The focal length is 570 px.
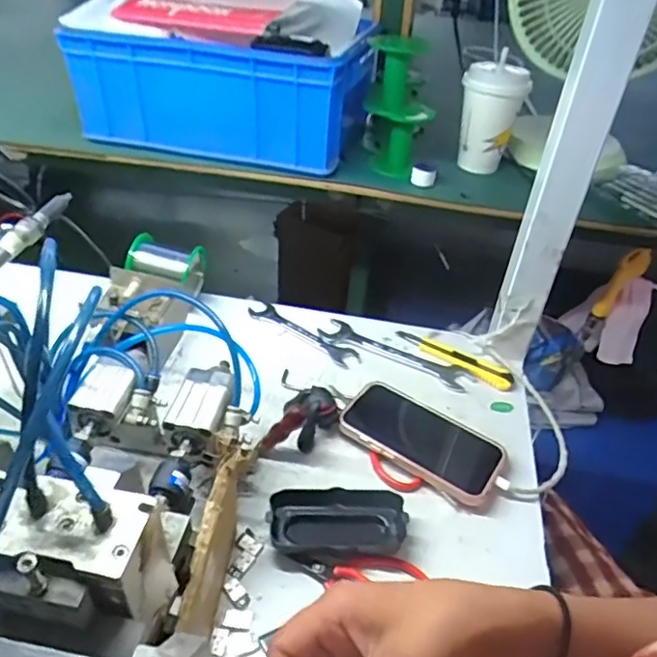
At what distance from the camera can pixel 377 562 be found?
1.487 feet

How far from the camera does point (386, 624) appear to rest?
0.275 metres

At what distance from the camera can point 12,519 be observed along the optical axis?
26.7 centimetres

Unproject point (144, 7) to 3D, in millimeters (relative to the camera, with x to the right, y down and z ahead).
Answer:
(-219, -382, 681)

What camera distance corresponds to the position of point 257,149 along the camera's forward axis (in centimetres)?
65.4

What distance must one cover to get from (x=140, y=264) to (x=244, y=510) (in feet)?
1.051

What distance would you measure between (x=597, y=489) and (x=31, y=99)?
1.777 m

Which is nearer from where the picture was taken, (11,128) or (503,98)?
(503,98)

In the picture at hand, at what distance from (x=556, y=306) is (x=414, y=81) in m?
0.443

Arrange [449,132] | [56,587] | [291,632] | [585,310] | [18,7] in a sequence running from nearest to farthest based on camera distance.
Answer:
[56,587]
[291,632]
[449,132]
[585,310]
[18,7]

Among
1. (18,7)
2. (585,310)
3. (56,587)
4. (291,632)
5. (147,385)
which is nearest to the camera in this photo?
(56,587)

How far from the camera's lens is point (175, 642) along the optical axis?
24.8 centimetres

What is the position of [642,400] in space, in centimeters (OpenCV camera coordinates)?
(56.0, 12.8, 101.9)

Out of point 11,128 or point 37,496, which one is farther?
point 11,128

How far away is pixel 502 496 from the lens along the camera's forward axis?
50.6 centimetres

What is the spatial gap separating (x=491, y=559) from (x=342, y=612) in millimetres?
232

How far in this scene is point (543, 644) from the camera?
0.291 m

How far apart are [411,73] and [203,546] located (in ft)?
2.184

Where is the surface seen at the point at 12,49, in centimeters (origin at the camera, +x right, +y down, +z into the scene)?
(-87.4, -77.0, 158.1)

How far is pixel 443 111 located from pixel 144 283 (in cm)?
42.2

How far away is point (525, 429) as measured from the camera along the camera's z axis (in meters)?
0.577

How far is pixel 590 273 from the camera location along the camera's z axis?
888 mm

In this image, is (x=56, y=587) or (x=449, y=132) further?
(x=449, y=132)
